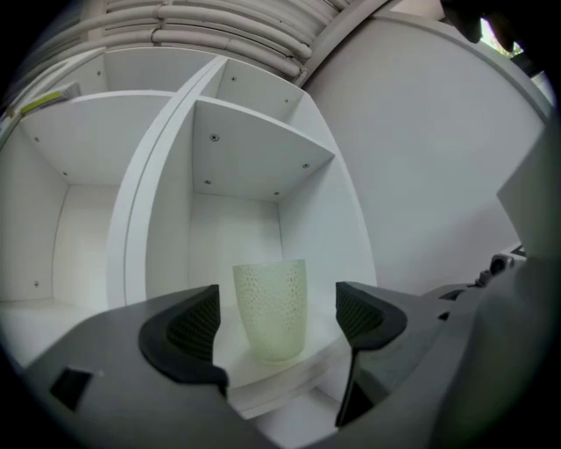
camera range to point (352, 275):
20 centimeters.
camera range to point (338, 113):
58 centimeters.
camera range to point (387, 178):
41 centimeters.
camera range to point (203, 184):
27 centimeters.
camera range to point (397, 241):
37 centimeters.
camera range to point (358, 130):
50 centimeters.
